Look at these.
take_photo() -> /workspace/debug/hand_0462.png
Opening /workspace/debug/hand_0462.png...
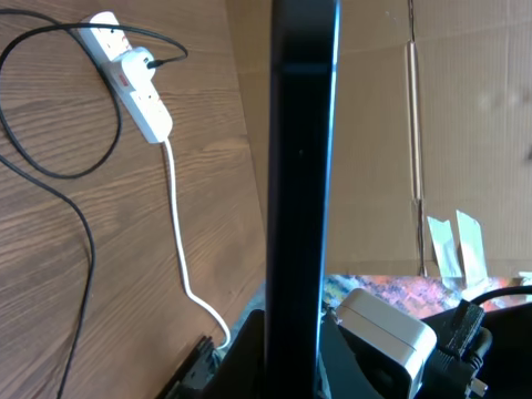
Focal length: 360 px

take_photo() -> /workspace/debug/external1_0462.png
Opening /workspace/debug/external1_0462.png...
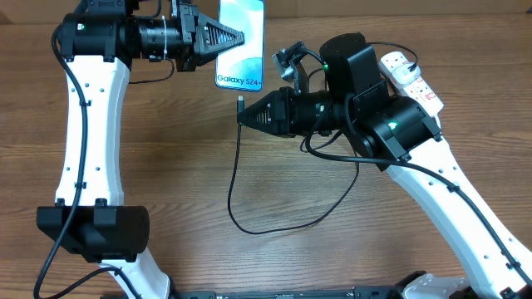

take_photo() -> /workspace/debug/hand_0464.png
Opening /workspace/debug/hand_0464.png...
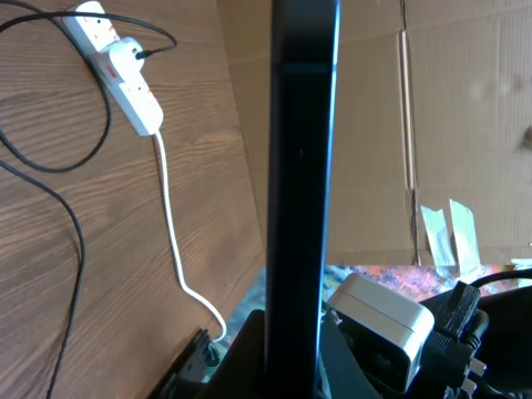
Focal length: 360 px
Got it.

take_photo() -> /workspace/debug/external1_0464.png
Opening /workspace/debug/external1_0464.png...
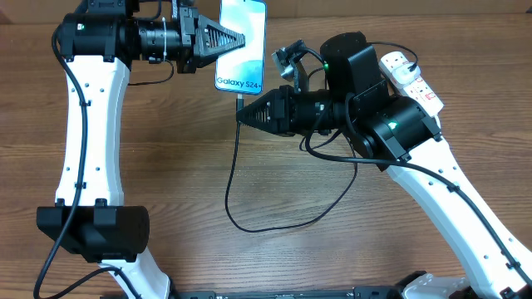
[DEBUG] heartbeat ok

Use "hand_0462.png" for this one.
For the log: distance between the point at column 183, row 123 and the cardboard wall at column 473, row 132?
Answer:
I get 67.1cm.
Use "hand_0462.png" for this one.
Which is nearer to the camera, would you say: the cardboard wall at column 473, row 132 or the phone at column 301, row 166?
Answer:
The phone sits closer.
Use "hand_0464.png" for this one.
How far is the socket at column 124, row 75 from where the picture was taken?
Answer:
The camera is 52.0cm from the socket at column 124, row 75.
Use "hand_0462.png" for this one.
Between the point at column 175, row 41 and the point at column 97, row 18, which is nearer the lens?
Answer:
Closer: the point at column 97, row 18
